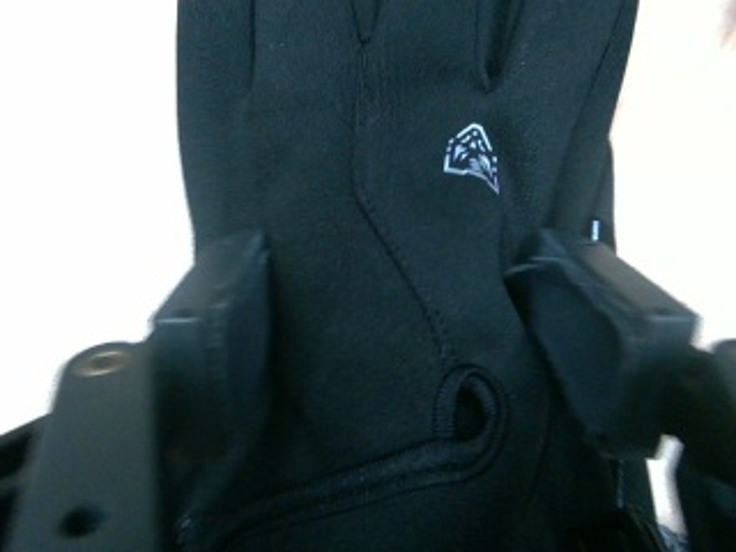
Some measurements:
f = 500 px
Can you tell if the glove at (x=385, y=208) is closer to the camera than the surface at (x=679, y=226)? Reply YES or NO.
YES.
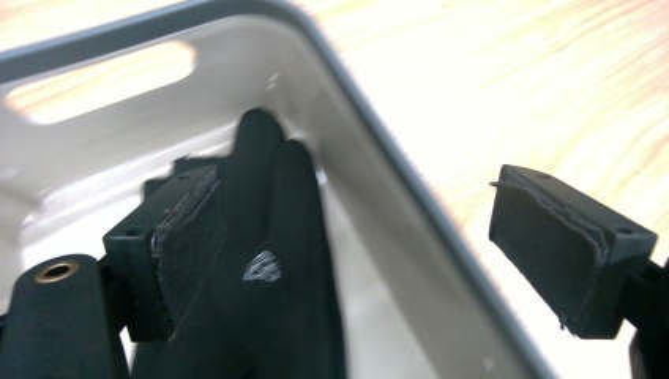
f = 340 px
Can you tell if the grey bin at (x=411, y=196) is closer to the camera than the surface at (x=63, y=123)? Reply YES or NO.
YES.
